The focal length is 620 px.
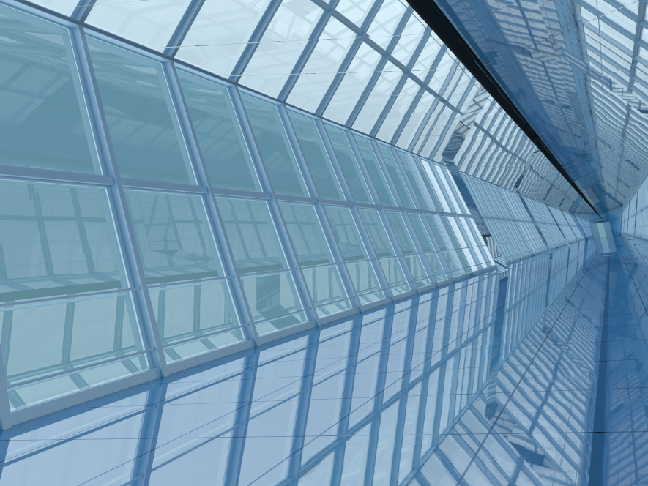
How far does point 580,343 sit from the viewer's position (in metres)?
6.20

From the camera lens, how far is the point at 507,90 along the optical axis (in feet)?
35.9

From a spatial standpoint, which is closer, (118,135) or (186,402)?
(186,402)

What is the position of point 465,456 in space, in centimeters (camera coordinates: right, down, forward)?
(69, 99, 343)

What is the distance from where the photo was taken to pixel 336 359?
7.17m

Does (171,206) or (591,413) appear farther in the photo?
(171,206)

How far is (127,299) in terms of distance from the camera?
45763 millimetres

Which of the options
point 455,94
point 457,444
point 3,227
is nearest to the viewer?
point 457,444

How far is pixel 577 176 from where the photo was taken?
30.7m

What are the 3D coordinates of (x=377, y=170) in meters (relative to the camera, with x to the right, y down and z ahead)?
(3.10, -4.13, 36.32)

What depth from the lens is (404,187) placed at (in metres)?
36.8

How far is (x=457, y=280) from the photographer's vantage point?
20.6 m

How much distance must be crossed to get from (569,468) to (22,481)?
9.59 feet

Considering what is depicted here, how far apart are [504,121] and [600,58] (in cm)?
351

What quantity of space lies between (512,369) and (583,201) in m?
54.9

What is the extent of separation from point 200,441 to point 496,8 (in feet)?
18.1

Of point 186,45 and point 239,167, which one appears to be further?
point 239,167

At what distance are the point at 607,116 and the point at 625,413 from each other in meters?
14.8

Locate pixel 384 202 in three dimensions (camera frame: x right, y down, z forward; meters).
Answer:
(3.33, -2.20, 34.77)

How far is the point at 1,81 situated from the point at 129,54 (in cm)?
1208

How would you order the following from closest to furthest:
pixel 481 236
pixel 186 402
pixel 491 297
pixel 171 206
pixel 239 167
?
pixel 186 402, pixel 491 297, pixel 481 236, pixel 239 167, pixel 171 206

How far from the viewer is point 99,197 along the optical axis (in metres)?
47.7

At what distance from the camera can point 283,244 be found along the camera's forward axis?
11345 millimetres
